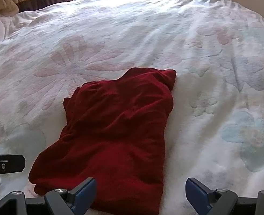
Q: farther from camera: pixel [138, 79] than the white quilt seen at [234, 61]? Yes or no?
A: No.
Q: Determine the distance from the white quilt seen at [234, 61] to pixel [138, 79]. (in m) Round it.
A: ~0.33 m.
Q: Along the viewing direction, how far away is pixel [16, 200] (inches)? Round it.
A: ~3 in.
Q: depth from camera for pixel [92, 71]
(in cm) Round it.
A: ~56 cm.
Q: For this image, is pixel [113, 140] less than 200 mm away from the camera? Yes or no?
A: No.
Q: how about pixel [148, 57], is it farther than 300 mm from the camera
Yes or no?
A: Yes.
